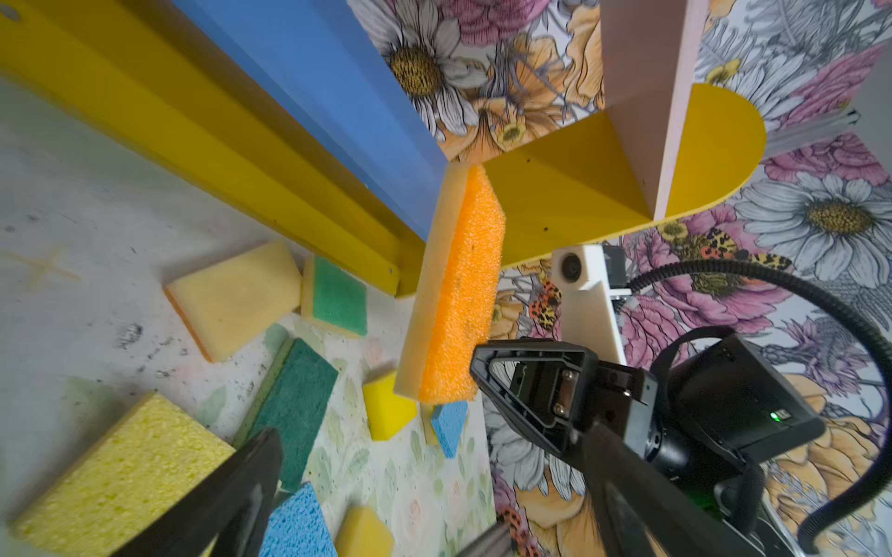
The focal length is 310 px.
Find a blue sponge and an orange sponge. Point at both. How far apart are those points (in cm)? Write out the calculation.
Blue sponge: at (298, 536), depth ≈ 27.4 cm
Orange sponge: at (450, 320), depth ≈ 15.2 cm
Gap in the image plane ≈ 23.4 cm
Depth gap = 27.4 - 15.2 = 12.2 cm
Straight-line distance = √(gap in the image plane² + depth gap²) = √(23.4² + 12.2²) = 26.4 cm
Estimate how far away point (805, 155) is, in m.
0.741
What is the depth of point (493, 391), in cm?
19.0
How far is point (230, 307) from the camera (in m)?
0.270
